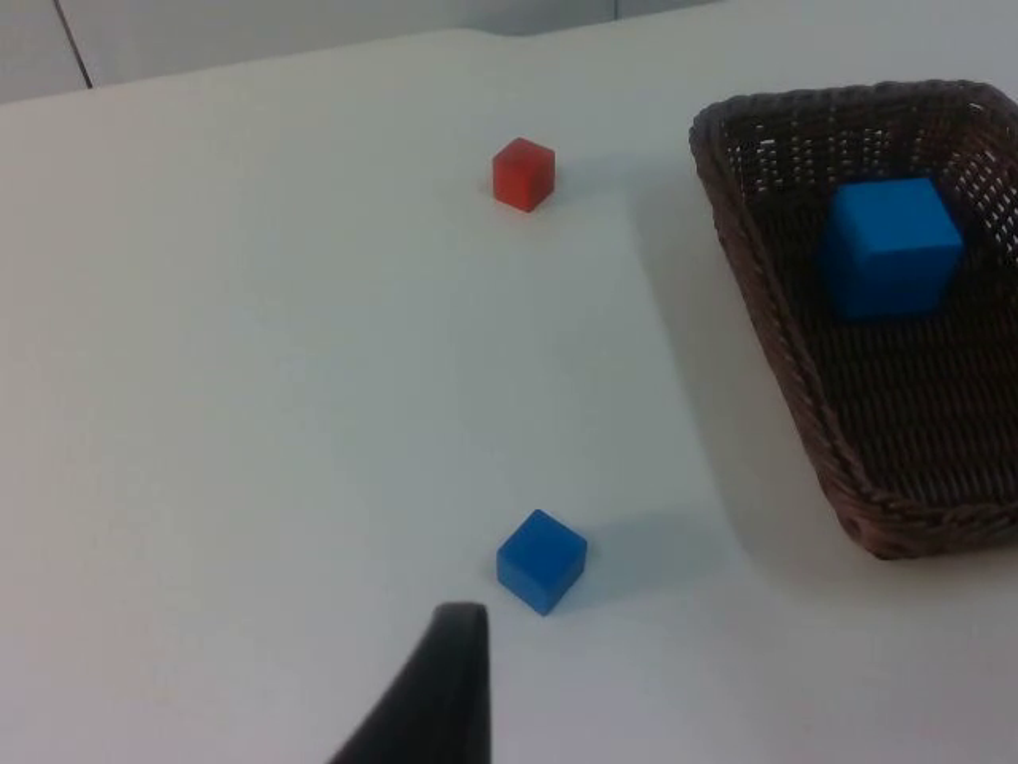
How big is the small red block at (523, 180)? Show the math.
Actual span ≈ 4.3 cm
Opposite edges: (523, 137), (523, 210)
Span in the image = 210 - 137 = 73 px
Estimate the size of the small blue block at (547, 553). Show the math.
Actual span ≈ 3.9 cm
Opposite edges: (513, 594), (569, 527)
Span in the image = √((569 - 513)² + (594 - 527)²) = 87 px
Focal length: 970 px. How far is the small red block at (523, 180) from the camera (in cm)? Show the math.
Distance from the camera = focal length · actual span / span in the image = 970 · 4.3 / 73 = 57.1 cm
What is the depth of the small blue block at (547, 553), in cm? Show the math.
Distance from the camera = focal length · actual span / span in the image = 970 · 3.9 / 87 = 43.5 cm
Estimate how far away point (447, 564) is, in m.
0.45
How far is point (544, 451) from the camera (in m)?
0.48
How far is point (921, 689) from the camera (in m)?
0.41
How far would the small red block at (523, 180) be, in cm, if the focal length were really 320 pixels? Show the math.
Distance from the camera = focal length · actual span / span in the image = 320 · 4.3 / 73 = 18.8 cm
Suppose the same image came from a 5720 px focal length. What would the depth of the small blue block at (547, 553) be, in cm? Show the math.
Distance from the camera = focal length · actual span / span in the image = 5720 · 3.9 / 87 = 256.4 cm
